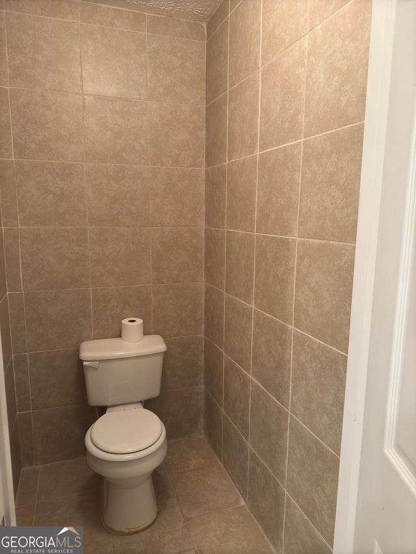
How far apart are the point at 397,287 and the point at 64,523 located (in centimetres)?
176

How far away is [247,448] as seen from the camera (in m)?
1.76

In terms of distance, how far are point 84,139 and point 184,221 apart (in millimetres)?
671

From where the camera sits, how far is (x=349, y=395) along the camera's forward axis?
3.51 feet

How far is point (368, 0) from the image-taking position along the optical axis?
0.94 m

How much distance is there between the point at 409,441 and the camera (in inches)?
29.1

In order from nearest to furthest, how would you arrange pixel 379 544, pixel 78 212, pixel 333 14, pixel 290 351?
1. pixel 379 544
2. pixel 333 14
3. pixel 290 351
4. pixel 78 212

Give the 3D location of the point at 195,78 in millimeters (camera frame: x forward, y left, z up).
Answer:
(2023, 69, 1085)

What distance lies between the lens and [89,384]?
1.91 metres

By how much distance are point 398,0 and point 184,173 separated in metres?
1.39

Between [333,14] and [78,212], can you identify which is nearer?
[333,14]

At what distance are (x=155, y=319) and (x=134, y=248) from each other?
431 mm

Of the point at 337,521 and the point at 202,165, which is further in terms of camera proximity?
the point at 202,165

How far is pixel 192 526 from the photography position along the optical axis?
1.69 metres

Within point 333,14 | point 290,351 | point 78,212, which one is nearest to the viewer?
point 333,14

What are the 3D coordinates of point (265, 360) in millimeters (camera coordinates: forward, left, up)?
(1560, -242, -352)

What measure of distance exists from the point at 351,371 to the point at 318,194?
551 mm

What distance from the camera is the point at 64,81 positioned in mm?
1817

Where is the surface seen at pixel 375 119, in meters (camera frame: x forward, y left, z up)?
(0.93, -0.42, 0.39)

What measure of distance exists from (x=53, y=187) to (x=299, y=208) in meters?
1.27

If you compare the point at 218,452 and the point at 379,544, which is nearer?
the point at 379,544

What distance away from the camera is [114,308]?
2.08 meters

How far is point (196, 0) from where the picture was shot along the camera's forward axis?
1779mm
